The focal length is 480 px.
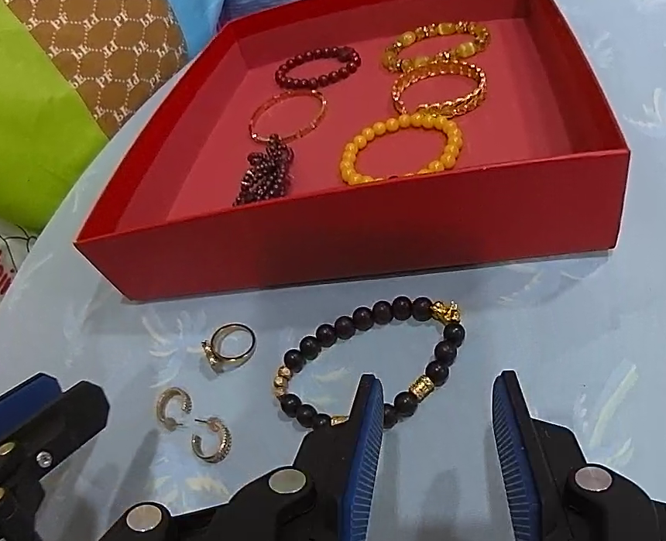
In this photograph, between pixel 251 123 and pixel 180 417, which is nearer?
pixel 180 417

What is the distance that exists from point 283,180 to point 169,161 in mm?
87

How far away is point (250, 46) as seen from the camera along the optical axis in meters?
0.364

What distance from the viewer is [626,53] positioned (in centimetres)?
24.4

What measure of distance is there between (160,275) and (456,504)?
162 mm

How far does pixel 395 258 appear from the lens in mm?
187

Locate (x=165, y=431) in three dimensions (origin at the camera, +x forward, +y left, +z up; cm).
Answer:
(19.2, 7.5, -6.8)

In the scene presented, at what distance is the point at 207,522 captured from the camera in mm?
73

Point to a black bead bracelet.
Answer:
[375,362]

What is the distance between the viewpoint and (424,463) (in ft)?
0.484

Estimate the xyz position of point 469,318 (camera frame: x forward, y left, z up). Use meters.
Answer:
(0.173, -0.051, -0.018)

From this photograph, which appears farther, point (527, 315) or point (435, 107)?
point (435, 107)

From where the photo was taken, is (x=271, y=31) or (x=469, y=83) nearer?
(x=469, y=83)

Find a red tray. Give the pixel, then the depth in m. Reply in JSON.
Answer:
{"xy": [356, 248], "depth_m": 0.184}

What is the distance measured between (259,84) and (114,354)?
0.754 feet

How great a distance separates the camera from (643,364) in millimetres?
136

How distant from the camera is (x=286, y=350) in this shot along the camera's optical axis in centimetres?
19.5

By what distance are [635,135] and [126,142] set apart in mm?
382

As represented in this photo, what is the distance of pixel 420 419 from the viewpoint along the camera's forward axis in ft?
0.516

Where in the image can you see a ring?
(230, 347)
